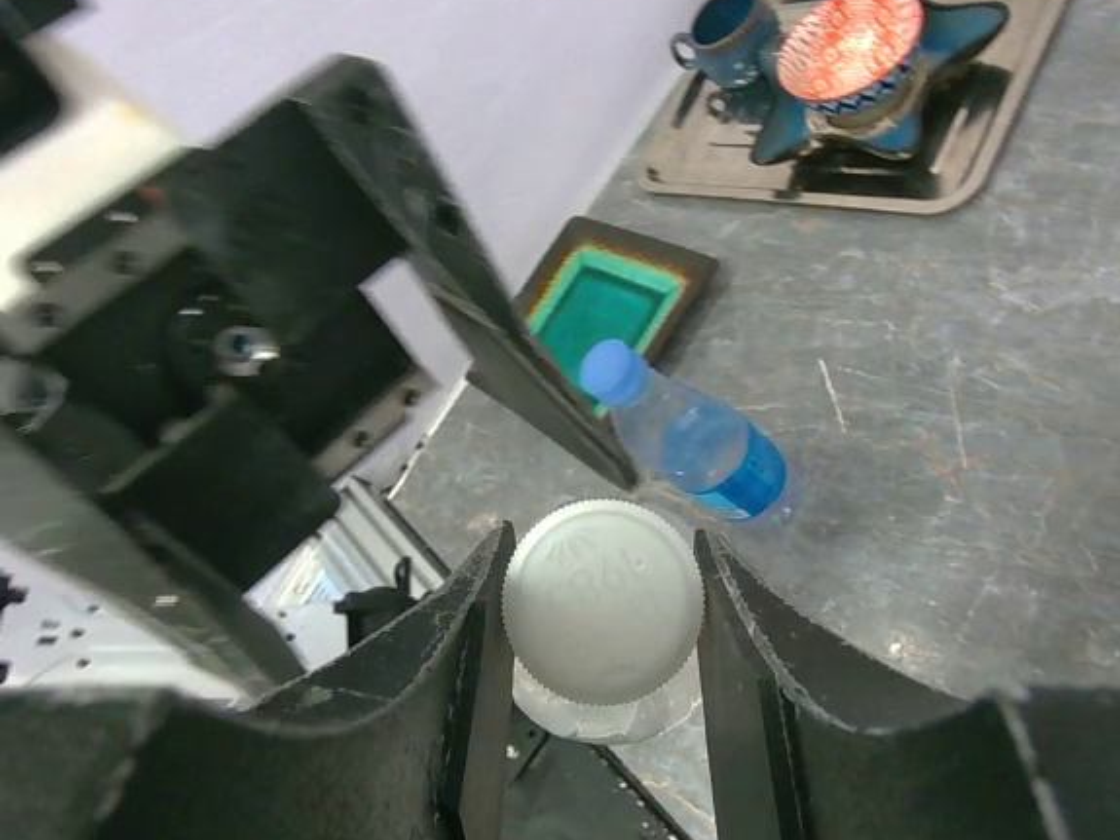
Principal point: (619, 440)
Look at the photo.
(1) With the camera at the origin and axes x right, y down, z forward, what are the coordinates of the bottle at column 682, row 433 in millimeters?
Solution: (36, -4, 438)
